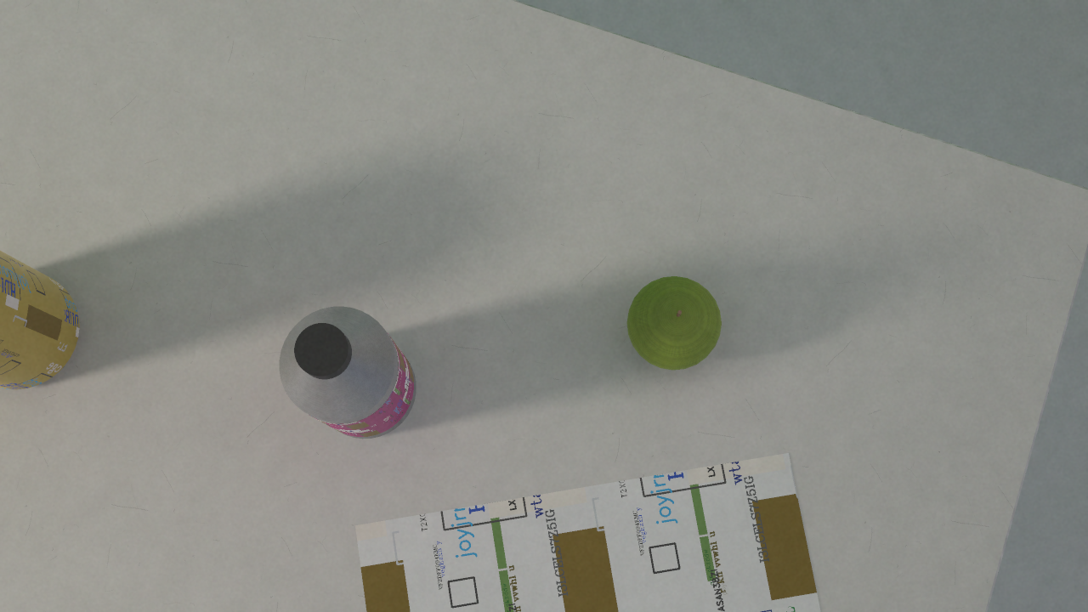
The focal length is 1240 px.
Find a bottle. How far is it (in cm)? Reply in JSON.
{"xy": [348, 372], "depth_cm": 70.7}
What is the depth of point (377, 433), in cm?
82.7
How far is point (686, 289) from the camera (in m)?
0.812
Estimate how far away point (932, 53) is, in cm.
155.6
